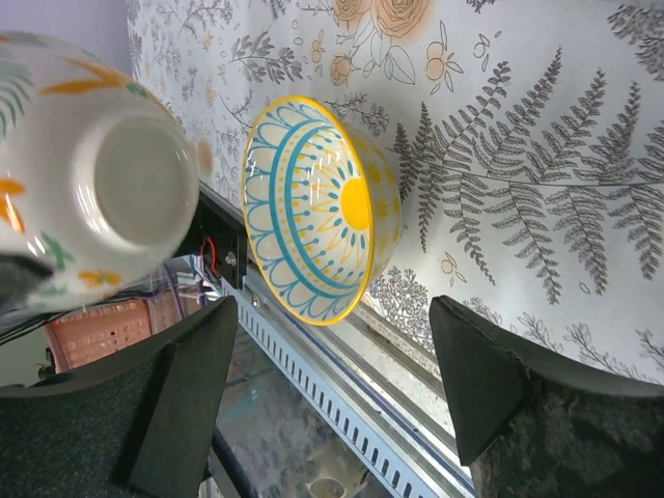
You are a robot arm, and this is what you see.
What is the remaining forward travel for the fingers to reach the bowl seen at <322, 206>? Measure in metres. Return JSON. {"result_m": 0.115}
